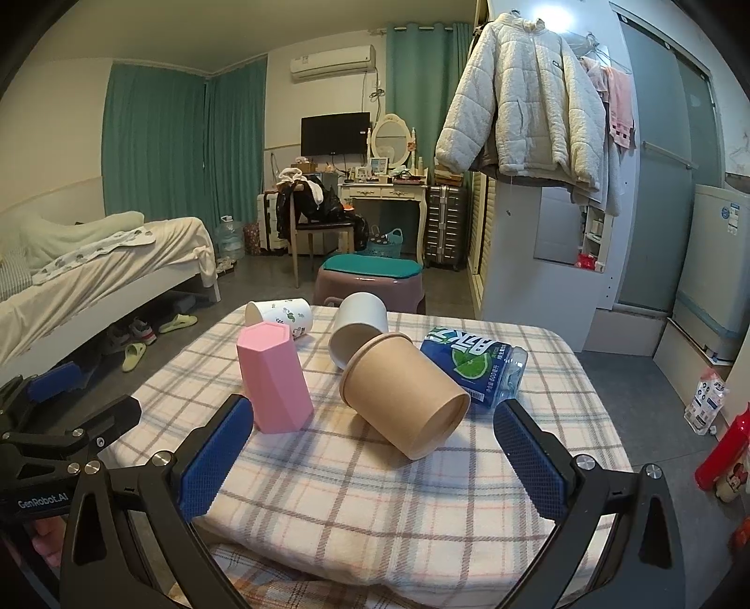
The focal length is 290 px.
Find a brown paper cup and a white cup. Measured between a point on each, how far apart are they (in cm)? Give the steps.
Brown paper cup: pixel (392, 383), depth ≈ 22.2 cm
White cup: pixel (360, 320), depth ≈ 32.2 cm
Offset in the image plane ≈ 5.6 cm
Depth offset = 32.2 − 22.2 = 10.0 cm
Distance = √(offset in the image plane² + depth offset²) = √(5.6² + 10.0²) = 11.5 cm
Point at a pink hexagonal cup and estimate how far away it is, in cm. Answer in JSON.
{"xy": [274, 383], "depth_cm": 23.1}
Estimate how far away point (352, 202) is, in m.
2.411
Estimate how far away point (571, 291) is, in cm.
112.3
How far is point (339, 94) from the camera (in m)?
2.284
